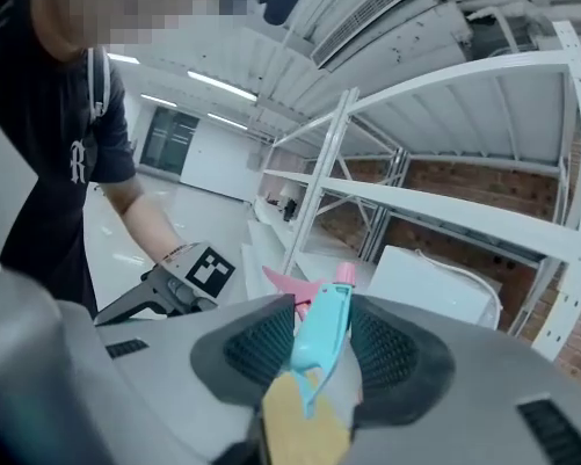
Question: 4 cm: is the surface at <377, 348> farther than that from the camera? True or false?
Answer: True

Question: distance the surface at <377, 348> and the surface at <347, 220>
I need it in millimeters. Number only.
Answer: 1628

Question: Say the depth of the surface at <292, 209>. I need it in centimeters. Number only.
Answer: 157.7

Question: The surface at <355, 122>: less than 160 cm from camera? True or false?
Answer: True

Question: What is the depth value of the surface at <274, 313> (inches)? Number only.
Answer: 3.6

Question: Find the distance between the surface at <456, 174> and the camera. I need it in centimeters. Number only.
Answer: 70.9

